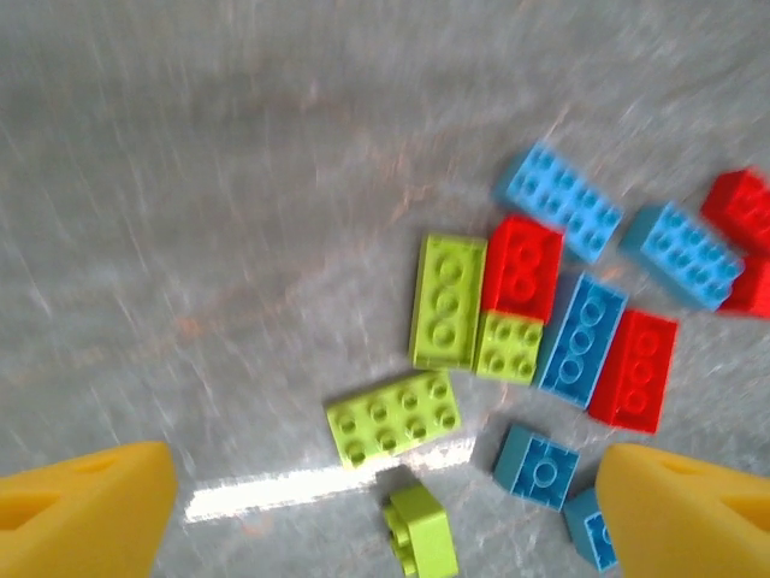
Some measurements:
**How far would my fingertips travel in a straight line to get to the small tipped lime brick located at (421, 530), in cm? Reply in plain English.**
14.2 centimetres in a straight line.

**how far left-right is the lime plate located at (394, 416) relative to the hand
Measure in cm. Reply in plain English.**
Something like 0.4 centimetres to the right.

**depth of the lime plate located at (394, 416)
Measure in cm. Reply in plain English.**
Close to 23.2 centimetres.

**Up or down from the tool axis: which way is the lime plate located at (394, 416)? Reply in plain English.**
Shift down.

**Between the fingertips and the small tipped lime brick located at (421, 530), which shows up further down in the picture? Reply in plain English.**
In the picture, the small tipped lime brick located at (421, 530) appears further down.

